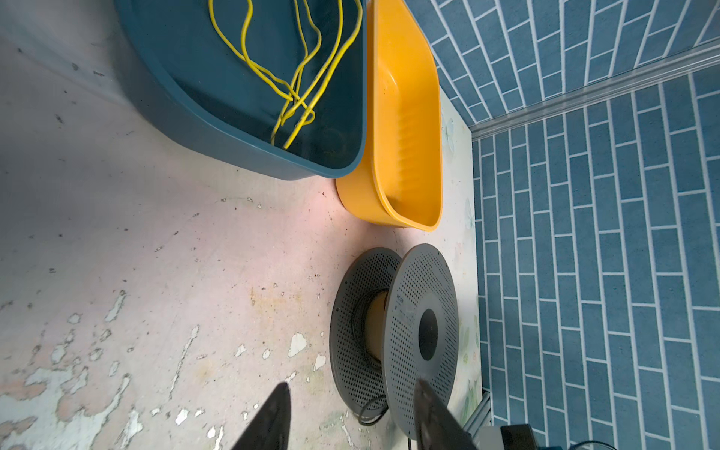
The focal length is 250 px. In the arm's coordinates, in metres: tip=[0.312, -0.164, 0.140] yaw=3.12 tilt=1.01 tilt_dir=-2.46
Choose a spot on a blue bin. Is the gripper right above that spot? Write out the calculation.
Blue bin: pixel (168, 45)
Where the gripper would land: (203, 340)
Offset right in the image ≈ -0.034 m
Offset up in the image ≈ 0.181 m
Image right, in the arm's axes = (cos(yaw), sin(yaw)) = (cos(3.12), sin(3.12)) = (-1.000, 0.022)
Image up, in the arm's axes = (-sin(yaw), cos(yaw)) = (-0.022, -1.000)
Move = offset right × image right + offset up × image up = -0.034 × (-1.000, 0.022) + 0.181 × (-0.022, -1.000) = (0.030, -0.182) m
Goal = tip + move = (0.312, -0.164) + (0.030, -0.182) = (0.342, -0.346) m
Distance to move = √(0.030² + (-0.182)²) = 0.184 m
Lined up (within 0.02 m)? 0.184 ≥ 0.02, so no
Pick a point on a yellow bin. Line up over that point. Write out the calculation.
Yellow bin: pixel (388, 205)
Where the gripper would land: (203, 340)
Offset right in the image ≈ 0.132 m
Offset up in the image ≈ 0.104 m
Image right, in the arm's axes = (cos(yaw), sin(yaw)) = (cos(3.12), sin(3.12)) = (-1.000, 0.022)
Image up, in the arm's axes = (-sin(yaw), cos(yaw)) = (-0.022, -1.000)
Move = offset right × image right + offset up × image up = 0.132 × (-1.000, 0.022) + 0.104 × (-0.022, -1.000) = (-0.134, -0.101) m
Goal = tip + move = (0.312, -0.164) + (-0.134, -0.101) = (0.178, -0.265) m
Distance to move = √((-0.134)² + (-0.101)²) = 0.168 m
Lined up already (within 0.02 m)? 0.168 ≥ 0.02, so no
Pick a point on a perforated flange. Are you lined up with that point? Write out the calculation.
Perforated flange: pixel (431, 342)
Where the gripper would land: (203, 340)
Offset right in the image ≈ 0.237 m
Offset up in the image ≈ -0.036 m
Image right, in the arm's axes = (cos(yaw), sin(yaw)) = (cos(3.12), sin(3.12)) = (-1.000, 0.022)
Image up, in the arm's axes = (-sin(yaw), cos(yaw)) = (-0.022, -1.000)
Move = offset right × image right + offset up × image up = 0.237 × (-1.000, 0.022) + (-0.036) × (-0.022, -1.000) = (-0.236, 0.041) m
Goal = tip + move = (0.312, -0.164) + (-0.236, 0.041) = (0.076, -0.123) m
Distance to move = √((-0.236)² + 0.041²) = 0.240 m
Lined up (within 0.02 m)? 0.240 ≥ 0.02, so no
